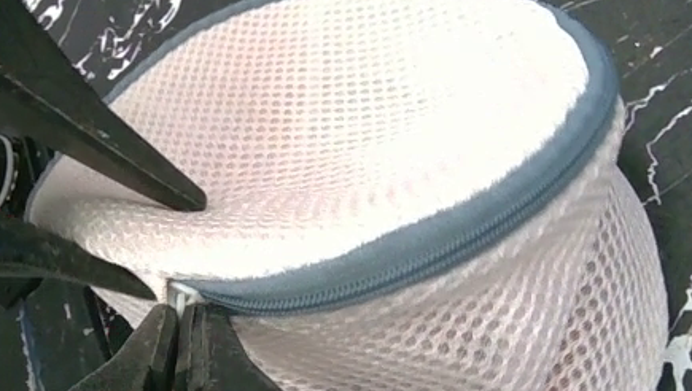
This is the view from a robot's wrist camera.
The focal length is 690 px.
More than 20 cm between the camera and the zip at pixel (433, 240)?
no
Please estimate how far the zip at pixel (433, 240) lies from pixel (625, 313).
7.8 cm
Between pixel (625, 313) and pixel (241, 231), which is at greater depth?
pixel (625, 313)
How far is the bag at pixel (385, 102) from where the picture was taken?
19.7 cm
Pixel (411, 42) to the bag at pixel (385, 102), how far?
2.4 cm
